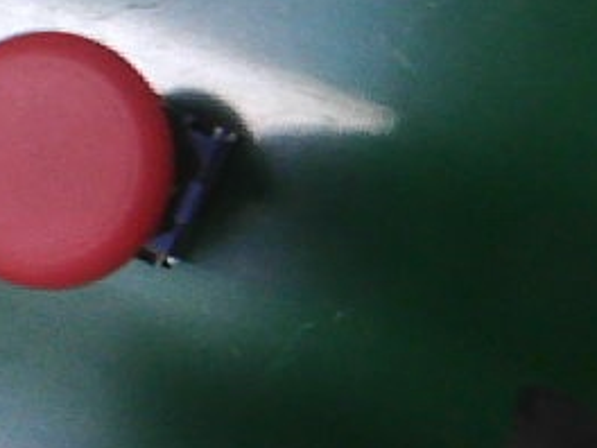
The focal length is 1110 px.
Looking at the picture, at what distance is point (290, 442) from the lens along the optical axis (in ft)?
0.765

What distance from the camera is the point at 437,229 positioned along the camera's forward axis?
230 millimetres

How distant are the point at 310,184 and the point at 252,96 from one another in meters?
0.022

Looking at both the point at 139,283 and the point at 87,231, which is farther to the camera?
the point at 139,283

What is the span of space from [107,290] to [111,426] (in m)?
0.029

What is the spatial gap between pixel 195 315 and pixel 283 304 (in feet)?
0.061

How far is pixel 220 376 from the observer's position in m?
0.233

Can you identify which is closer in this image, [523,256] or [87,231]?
[87,231]

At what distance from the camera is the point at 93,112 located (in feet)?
0.484

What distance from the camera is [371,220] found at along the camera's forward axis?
231 mm

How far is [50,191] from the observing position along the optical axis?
148 millimetres

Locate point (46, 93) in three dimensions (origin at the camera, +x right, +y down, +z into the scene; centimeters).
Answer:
(-3.4, -1.8, 14.7)

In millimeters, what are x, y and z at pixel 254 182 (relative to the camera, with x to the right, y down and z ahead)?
(-9, -9, 231)

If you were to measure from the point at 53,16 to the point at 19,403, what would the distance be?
83mm

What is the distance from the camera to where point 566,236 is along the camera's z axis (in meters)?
0.230

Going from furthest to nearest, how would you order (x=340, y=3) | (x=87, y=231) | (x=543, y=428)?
(x=340, y=3) > (x=87, y=231) > (x=543, y=428)

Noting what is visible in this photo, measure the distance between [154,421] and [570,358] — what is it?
8.4 centimetres

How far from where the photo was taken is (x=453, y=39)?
0.749 feet

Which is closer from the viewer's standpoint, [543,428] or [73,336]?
[543,428]

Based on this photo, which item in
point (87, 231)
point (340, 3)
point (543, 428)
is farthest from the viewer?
point (340, 3)

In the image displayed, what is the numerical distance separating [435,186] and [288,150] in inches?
1.19

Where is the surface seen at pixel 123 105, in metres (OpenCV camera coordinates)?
(-0.023, -0.016, 0.148)

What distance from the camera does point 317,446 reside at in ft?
0.765
